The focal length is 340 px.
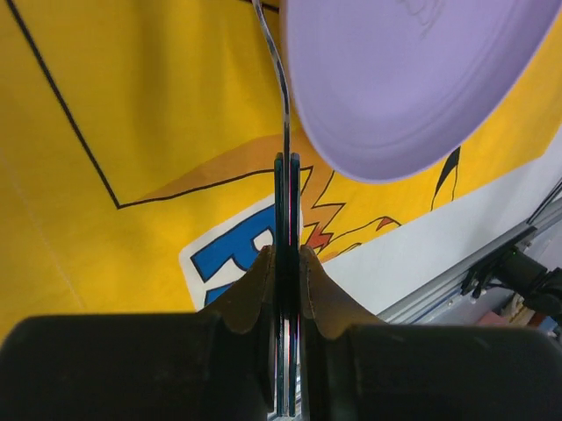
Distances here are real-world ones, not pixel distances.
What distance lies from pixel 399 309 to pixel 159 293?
0.36 metres

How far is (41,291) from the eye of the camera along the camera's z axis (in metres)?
0.15

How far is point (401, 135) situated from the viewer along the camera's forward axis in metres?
0.22

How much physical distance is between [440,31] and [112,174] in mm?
188

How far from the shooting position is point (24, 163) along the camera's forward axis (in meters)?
0.12

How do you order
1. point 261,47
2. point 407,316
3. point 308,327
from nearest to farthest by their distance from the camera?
point 308,327
point 261,47
point 407,316

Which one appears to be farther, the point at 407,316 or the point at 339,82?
the point at 407,316

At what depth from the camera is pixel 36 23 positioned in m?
0.10

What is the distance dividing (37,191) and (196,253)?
82 mm

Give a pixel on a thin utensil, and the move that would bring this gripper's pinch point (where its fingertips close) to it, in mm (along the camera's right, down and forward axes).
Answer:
[285,192], offset (-1, -25, -36)

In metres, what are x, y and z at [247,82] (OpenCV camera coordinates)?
(-0.016, -0.055, 0.147)

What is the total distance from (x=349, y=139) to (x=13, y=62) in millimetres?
148

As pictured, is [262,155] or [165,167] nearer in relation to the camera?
[165,167]

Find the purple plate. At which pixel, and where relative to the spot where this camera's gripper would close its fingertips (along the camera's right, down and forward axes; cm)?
(404,79), offset (6.8, -9.6, 4.9)

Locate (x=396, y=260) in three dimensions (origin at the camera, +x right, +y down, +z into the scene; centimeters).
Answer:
(11.6, 5.1, 35.7)

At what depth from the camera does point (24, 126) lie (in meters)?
0.11

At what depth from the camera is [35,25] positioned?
0.10 meters

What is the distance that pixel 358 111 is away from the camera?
190 millimetres

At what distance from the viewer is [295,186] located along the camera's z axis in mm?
113
